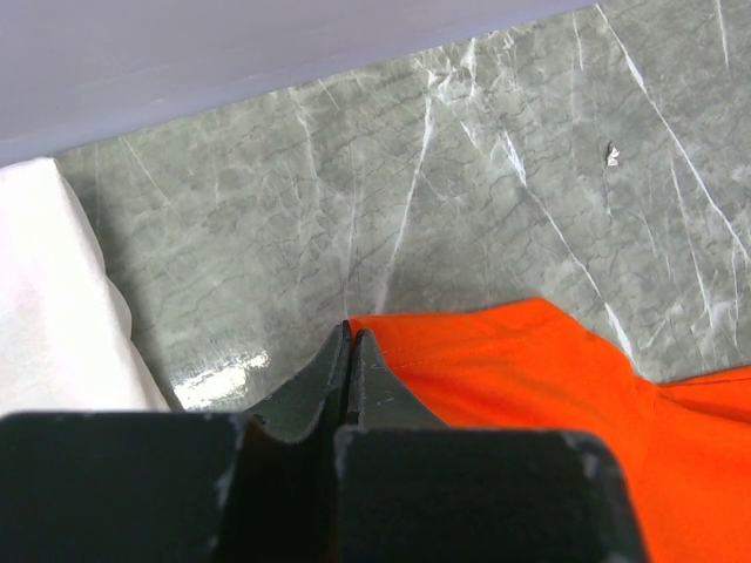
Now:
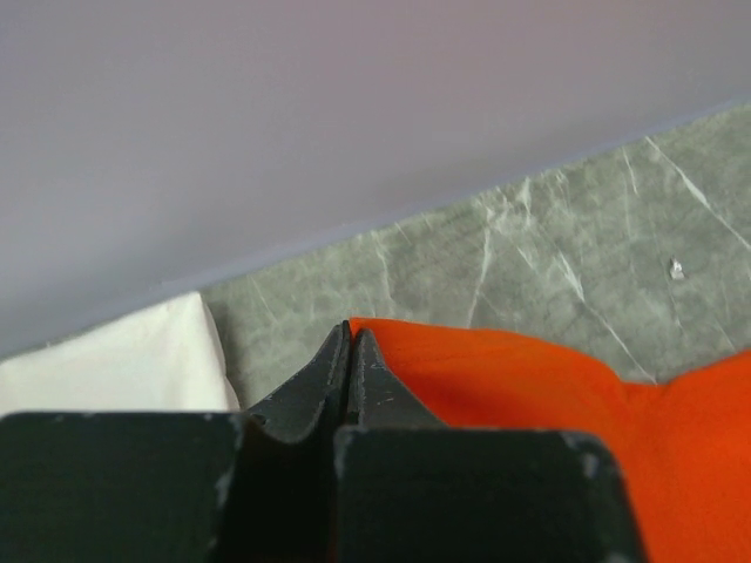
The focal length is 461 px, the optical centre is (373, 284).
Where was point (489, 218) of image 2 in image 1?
[431, 84]
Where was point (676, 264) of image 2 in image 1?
[613, 150]
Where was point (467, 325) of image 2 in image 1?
[406, 211]
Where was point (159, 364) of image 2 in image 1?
[0, 260]
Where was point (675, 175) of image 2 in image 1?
[619, 52]
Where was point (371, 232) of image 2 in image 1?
[289, 90]
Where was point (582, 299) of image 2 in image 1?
[524, 184]
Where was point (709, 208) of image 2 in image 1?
[645, 92]
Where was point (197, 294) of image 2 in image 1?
[50, 164]
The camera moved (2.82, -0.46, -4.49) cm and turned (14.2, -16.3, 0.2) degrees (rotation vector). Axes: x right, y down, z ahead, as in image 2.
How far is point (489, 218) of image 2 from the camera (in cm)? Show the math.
Match in image 1: (431, 84)
Lens distortion: small
Corrected for the turn = (431, 84) rotated by (-14.2, 16.3, -0.2) degrees = (563, 199)
Disparity in x = 563 - 489 = 74 px
Pixels from centre = 563 - 373 = 190 px
Depth = (focal length * move right - pixels from centre * move ahead) / disparity = (461 * 2.82 - 190 * (-4.49)) / 74 = (1300.02 - (-853.1)) / 74 = 2153.12 / 74 = 29.1 cm
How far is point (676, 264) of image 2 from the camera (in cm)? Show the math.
Match in image 1: (613, 150)
Lens distortion: small
Corrected for the turn = (613, 150) rotated by (-14.2, 16.3, -0.2) degrees = (797, 252)
Disparity in x = 797 - 676 = 121 px
Pixels from centre = 797 - 373 = 424 px
Depth = (focal length * move right - pixels from centre * move ahead) / disparity = (461 * 2.82 - 424 * (-4.49)) / 121 = (1300.02 - (-1903.76)) / 121 = 3203.78 / 121 = 26.5 cm
